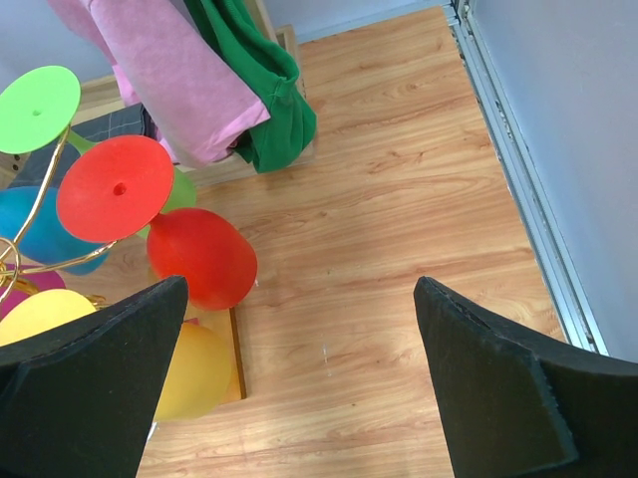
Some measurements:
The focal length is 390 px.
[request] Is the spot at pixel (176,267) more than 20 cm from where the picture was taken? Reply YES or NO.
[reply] YES
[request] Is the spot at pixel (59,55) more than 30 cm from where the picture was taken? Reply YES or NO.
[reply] YES
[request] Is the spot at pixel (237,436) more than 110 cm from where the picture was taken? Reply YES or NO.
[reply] NO
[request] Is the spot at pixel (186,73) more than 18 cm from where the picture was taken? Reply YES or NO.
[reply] YES
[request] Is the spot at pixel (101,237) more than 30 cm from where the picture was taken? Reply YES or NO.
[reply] NO
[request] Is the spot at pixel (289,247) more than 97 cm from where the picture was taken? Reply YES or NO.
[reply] NO
